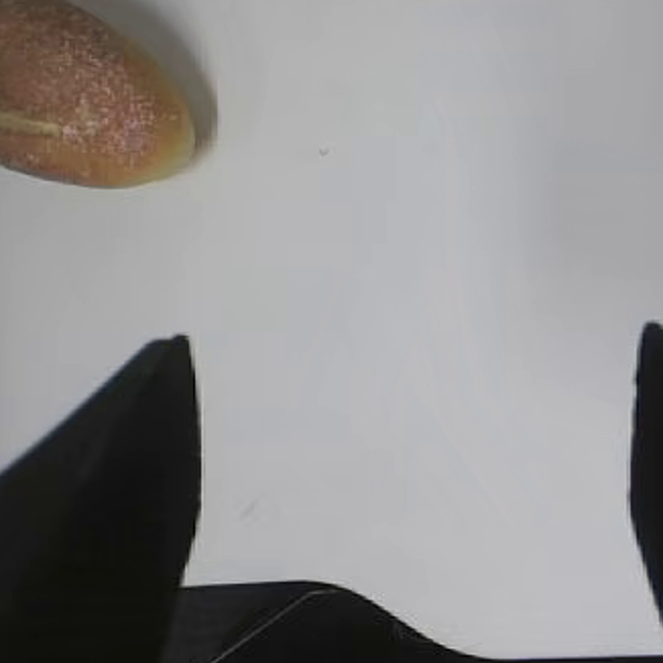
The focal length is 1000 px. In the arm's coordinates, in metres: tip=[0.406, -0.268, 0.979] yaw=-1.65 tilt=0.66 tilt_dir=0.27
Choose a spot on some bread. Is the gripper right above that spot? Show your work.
Bread: at (25, 82)
Going straight down, the gripper lands at: (563, 389)
Gap right in the picture ≈ -0.163 m
Gap up in the picture ≈ 0.098 m
Picture right, in the arm's axes = (cos(yaw), sin(yaw)) = (cos(-1.65), sin(-1.65)) = (-0.079, -0.997)
Picture up, in the arm's axes = (-sin(yaw), cos(yaw)) = (0.997, -0.079)
Move = gap right × picture right + gap up × picture up = -0.163 × (-0.079, -0.997) + 0.098 × (0.997, -0.079) = (0.111, 0.155) m
Target = tip + move = (0.406, -0.268) + (0.111, 0.155) = (0.517, -0.113) m
Length of the move = √(0.111² + 0.155²) = 0.191 m
Lined up (within 0.02 m)? 0.191 ≥ 0.02, so no
